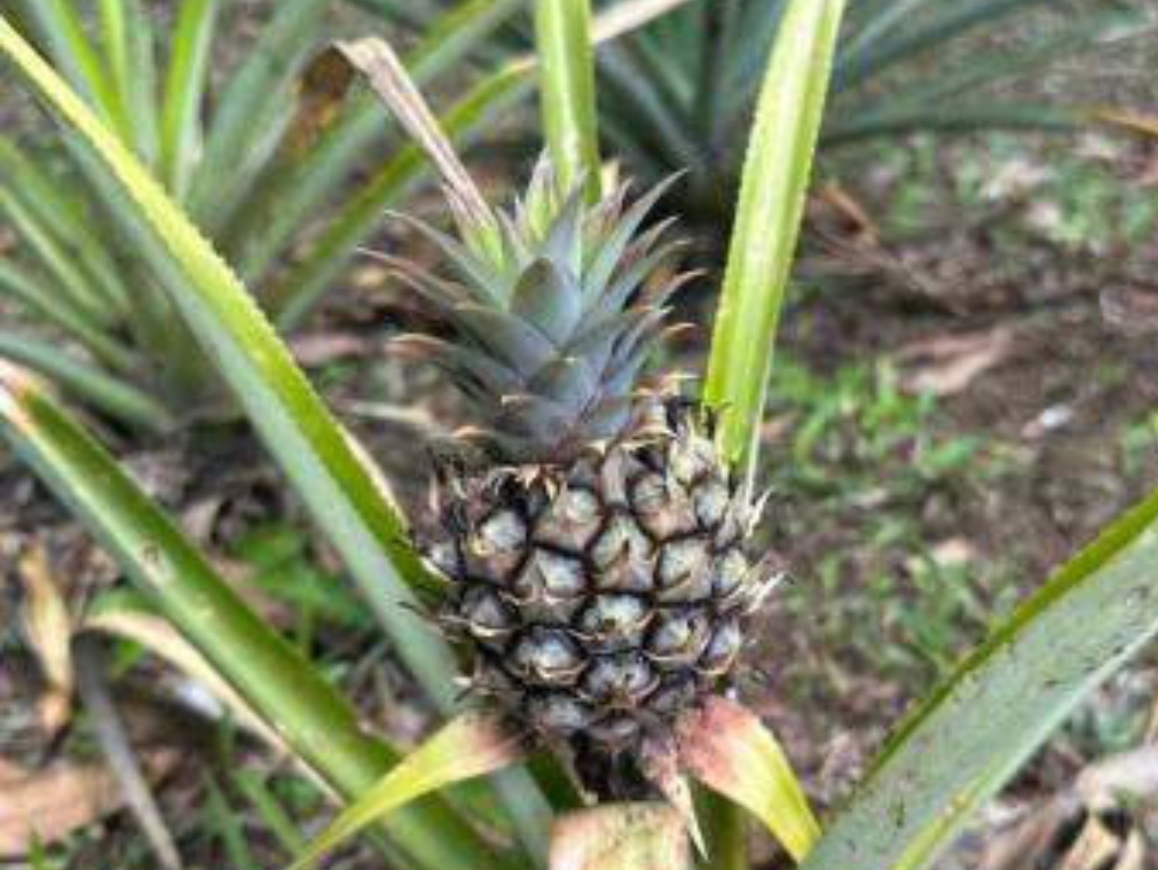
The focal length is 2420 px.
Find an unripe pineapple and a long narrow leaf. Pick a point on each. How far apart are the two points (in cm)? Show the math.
Unripe pineapple: at (579, 483), depth ≈ 69.5 cm
Long narrow leaf: at (788, 156), depth ≈ 79.5 cm
Difference across the image ≈ 12.7 cm
Depth difference = 79.5 - 69.5 = 10.0 cm
Straight-line distance = √(difference across the image² + depth difference²) = √(12.7² + 10.0²) = 16.2 cm
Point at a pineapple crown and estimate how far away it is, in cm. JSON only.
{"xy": [548, 314], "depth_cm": 68.6}
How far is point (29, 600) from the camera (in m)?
1.068
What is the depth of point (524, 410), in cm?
69.8
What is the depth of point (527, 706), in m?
0.714
